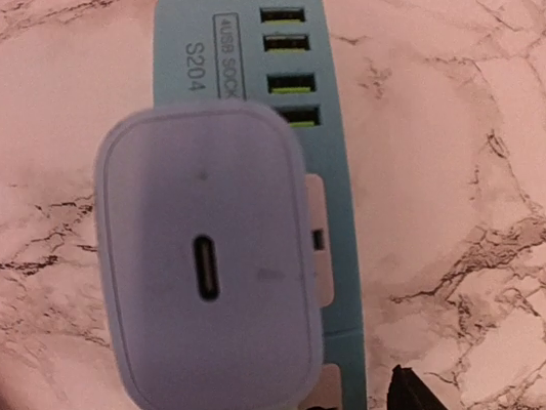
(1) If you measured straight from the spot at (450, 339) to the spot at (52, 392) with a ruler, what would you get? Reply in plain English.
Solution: The estimated distance from the spot at (52, 392) to the spot at (450, 339) is 15.7 centimetres.
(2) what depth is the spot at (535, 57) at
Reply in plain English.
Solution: From the viewpoint of this photo, the spot at (535, 57) is 13.7 centimetres away.
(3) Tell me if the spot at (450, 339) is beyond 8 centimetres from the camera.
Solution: yes
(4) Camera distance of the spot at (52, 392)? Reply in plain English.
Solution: From the lens, the spot at (52, 392) is about 10.3 centimetres away.
